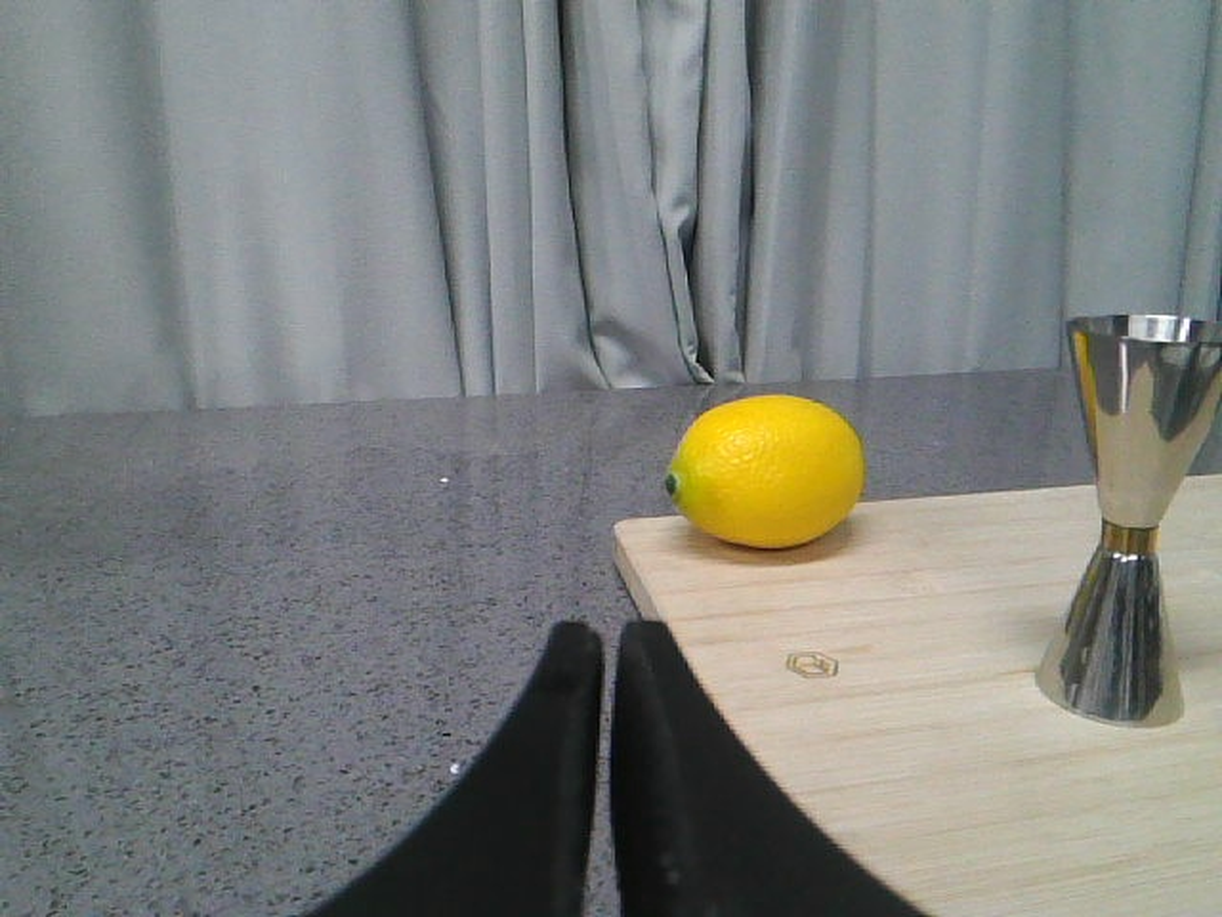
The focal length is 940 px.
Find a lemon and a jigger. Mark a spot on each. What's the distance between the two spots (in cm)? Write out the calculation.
Lemon: pixel (766, 472), depth ~ 37.2 cm
Jigger: pixel (1148, 371), depth ~ 26.6 cm
Gap in the image plane ~ 9.6 cm
Depth gap = 37.2 - 26.6 = 10.6 cm
Straight-line distance = sqrt(gap in the image plane**2 + depth gap**2) = sqrt(9.6**2 + 10.6**2) = 14.3 cm
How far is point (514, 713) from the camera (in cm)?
8.9
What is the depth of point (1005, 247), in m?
0.798
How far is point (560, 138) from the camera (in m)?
0.702
